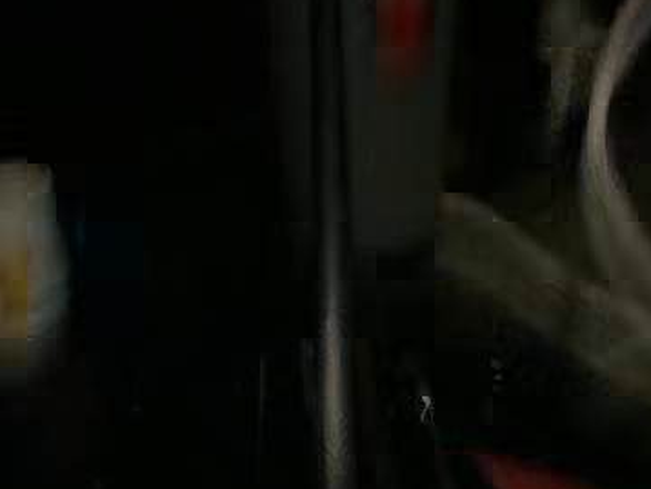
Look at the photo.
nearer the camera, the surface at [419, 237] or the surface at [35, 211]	The surface at [35, 211].
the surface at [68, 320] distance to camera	0.411 m.
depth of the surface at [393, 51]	0.437 m.
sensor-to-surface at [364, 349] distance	0.099 m.
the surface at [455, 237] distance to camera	0.542 m.
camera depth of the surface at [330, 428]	0.087 m.
